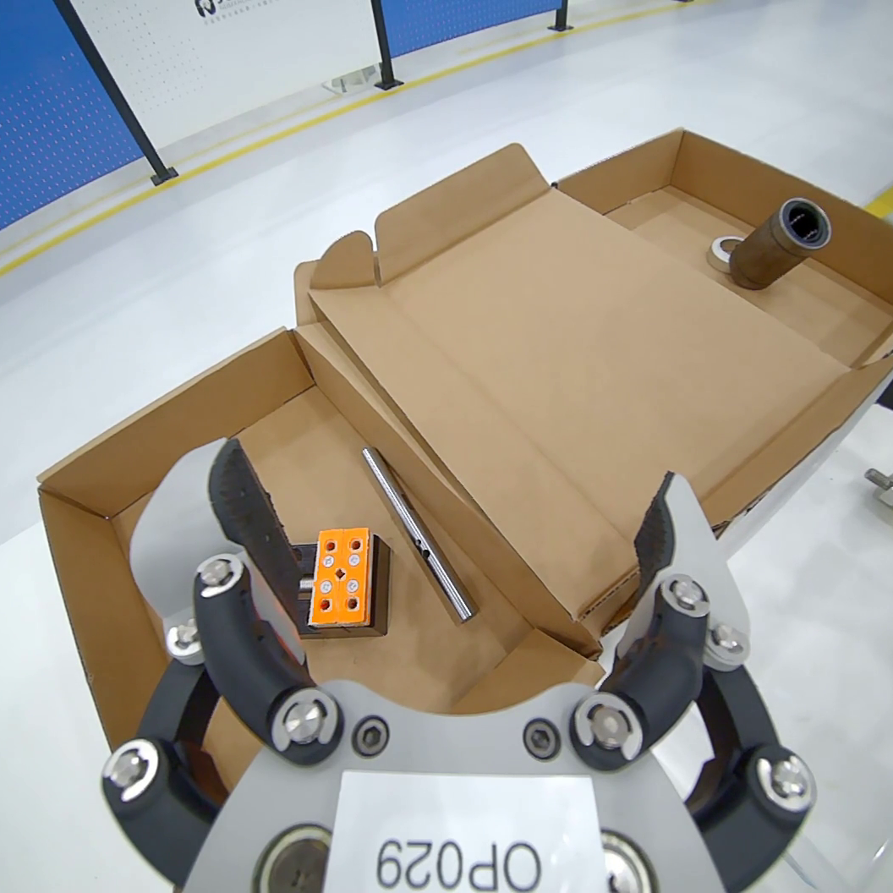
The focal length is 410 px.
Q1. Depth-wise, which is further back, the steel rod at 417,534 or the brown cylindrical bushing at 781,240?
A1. brown cylindrical bushing

